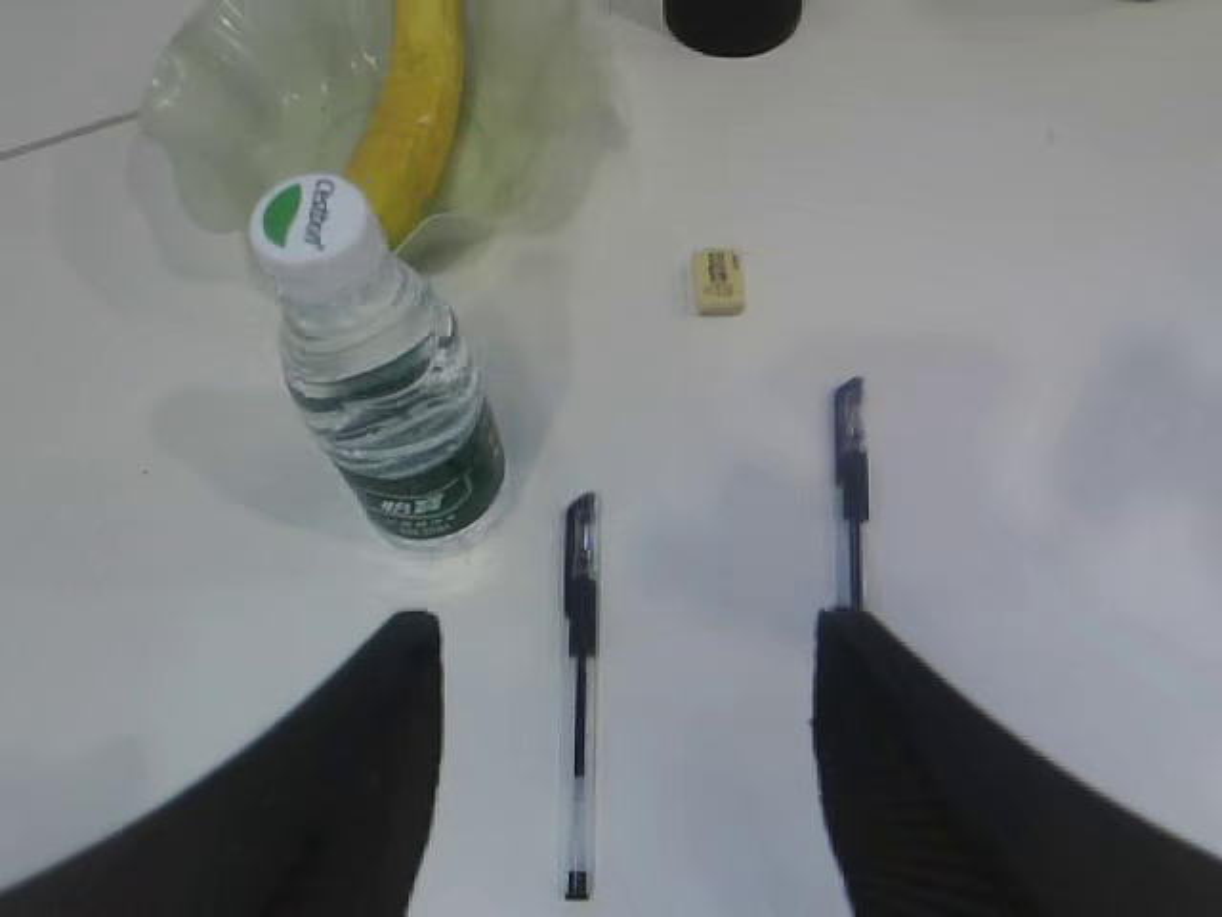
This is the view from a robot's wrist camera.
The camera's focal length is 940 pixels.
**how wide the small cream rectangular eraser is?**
2.4 centimetres

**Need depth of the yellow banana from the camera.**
46.4 centimetres

